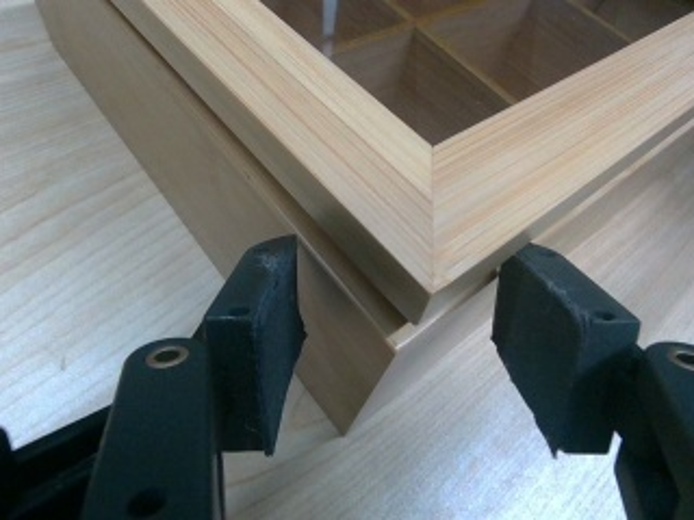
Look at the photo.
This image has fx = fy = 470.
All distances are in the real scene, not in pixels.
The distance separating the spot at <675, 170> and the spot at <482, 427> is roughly 187 mm.
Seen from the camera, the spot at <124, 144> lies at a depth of 203 mm.
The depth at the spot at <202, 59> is 93 mm.
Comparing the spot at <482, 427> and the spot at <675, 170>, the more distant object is the spot at <675, 170>.
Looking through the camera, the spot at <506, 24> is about 186 mm away.
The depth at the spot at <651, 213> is 225 mm.
